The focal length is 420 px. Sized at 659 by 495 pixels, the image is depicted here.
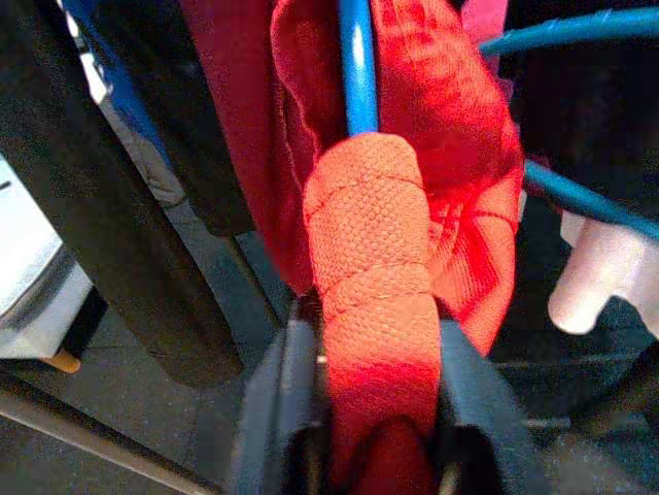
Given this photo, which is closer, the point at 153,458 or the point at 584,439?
the point at 153,458

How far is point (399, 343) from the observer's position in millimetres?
66

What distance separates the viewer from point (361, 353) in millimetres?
66

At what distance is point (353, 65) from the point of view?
9.0 cm

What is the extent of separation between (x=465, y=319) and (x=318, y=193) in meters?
0.06

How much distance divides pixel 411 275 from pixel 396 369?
0.01 m

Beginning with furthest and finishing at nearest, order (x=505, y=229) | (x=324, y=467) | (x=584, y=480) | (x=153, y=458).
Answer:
(x=584, y=480), (x=153, y=458), (x=505, y=229), (x=324, y=467)

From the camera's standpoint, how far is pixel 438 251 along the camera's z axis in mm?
125

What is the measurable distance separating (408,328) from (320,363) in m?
0.02

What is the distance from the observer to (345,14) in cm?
9.0

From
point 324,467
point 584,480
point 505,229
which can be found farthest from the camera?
point 584,480

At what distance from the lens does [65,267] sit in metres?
0.91

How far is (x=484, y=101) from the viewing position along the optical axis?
115 mm

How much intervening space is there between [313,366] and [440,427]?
0.87 inches

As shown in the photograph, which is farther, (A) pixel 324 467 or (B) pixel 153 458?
(B) pixel 153 458

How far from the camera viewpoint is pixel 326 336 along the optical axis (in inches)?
2.78

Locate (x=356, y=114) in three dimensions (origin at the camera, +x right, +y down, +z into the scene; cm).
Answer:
(0.6, -2.8, 9.1)

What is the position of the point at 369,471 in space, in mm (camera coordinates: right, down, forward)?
(6, 36, 65)

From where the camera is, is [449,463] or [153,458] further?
[153,458]

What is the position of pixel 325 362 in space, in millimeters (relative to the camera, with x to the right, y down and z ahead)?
(-1, 20, 70)

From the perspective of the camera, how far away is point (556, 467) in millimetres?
751
